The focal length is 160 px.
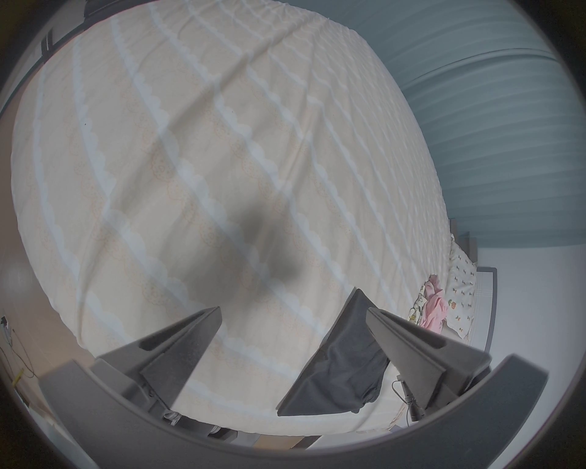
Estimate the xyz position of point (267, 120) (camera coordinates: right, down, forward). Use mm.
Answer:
(-30, -140, 169)

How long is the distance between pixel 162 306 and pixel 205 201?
0.105 metres

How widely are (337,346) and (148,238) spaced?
0.909ft

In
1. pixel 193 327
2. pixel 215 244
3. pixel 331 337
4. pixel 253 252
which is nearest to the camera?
pixel 193 327

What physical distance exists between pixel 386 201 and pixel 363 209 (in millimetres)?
99

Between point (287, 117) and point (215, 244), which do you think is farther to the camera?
point (287, 117)

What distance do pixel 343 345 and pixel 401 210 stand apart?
0.346 metres

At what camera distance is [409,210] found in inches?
15.61

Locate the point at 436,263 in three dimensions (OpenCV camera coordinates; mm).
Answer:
(729, 147, 617)

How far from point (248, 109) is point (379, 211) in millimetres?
287

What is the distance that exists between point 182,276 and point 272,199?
11.9cm

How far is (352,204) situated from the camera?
24.7 cm

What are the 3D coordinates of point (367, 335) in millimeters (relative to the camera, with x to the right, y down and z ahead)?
(137, 184, 243)

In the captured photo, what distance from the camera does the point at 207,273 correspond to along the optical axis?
0.440ft

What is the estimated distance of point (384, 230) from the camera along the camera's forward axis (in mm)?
303

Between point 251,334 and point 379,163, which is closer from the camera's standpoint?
point 251,334

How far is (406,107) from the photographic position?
1.913ft

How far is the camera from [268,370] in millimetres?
160

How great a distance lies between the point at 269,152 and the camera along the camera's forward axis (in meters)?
0.171

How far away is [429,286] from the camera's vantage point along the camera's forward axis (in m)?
0.459

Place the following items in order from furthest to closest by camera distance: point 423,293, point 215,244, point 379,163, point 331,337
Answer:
point 423,293, point 379,163, point 331,337, point 215,244

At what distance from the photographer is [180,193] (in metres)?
0.121

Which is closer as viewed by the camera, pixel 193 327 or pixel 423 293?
pixel 193 327
